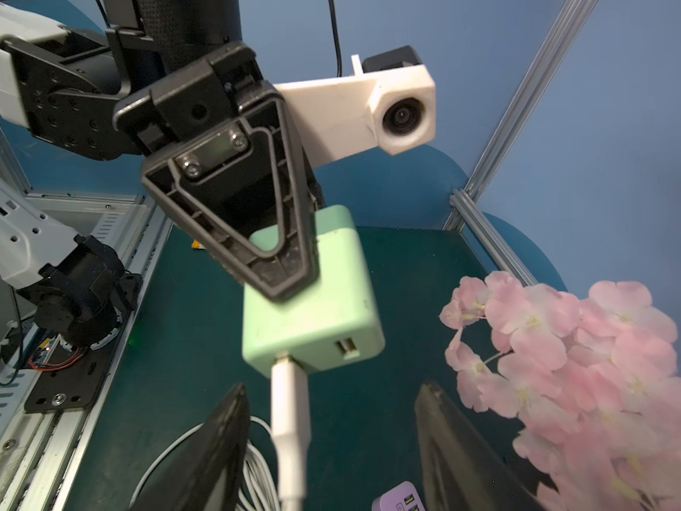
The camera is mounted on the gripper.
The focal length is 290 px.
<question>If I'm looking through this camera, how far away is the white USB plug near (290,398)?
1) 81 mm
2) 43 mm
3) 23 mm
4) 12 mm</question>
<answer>1)</answer>
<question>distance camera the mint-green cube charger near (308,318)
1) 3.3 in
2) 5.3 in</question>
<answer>1)</answer>
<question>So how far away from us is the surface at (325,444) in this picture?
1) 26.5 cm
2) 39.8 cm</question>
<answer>2)</answer>
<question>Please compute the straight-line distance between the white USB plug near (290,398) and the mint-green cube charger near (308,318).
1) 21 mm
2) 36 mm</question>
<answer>1)</answer>
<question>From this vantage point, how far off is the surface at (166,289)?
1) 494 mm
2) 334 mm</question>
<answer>1)</answer>
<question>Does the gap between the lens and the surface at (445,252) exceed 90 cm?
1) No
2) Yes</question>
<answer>1)</answer>
